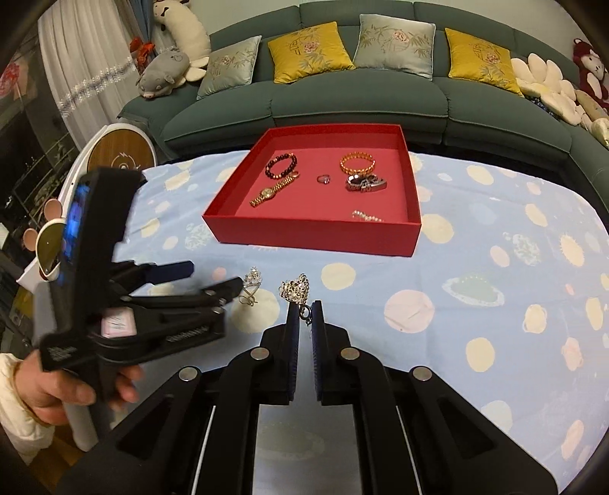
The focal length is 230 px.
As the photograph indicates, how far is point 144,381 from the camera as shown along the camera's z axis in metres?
0.183

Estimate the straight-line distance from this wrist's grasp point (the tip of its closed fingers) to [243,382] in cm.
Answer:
7.3

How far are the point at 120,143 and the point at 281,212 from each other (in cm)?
118.2

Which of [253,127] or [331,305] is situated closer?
[331,305]

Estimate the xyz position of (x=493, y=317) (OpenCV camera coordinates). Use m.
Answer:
(0.184, 0.068, 0.165)

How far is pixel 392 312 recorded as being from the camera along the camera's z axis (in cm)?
19.7

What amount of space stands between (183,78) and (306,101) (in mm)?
968

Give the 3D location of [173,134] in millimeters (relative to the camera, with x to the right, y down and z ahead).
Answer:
(-718, -615, 1024)

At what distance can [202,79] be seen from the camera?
1149 millimetres

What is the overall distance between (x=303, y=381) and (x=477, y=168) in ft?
1.343

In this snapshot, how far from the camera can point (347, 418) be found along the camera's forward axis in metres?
0.146

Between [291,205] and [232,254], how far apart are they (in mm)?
105

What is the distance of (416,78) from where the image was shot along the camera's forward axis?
0.738m

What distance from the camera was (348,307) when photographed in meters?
0.210

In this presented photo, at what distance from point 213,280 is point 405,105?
83.9cm

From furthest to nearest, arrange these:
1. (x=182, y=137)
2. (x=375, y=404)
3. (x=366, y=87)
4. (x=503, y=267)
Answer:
1. (x=182, y=137)
2. (x=366, y=87)
3. (x=503, y=267)
4. (x=375, y=404)

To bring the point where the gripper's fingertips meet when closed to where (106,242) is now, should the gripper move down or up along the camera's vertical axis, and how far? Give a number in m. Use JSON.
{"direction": "up", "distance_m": 0.039}

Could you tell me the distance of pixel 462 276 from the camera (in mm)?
202

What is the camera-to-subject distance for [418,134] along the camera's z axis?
77.3 cm

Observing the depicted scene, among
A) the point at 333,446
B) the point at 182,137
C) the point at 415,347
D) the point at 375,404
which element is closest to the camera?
the point at 375,404

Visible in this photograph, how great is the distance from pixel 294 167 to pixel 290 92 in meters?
0.687

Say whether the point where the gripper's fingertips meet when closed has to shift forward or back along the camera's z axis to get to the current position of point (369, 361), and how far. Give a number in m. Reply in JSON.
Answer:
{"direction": "back", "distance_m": 0.062}

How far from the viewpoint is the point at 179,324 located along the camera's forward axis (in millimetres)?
114

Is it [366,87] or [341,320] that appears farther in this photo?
[366,87]

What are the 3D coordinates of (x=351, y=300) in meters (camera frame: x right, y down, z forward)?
(0.044, 0.050, 0.214)

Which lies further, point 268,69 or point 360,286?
point 268,69

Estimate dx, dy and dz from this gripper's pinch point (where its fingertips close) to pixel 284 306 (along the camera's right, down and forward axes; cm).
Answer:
(-2.1, 2.1, 9.3)
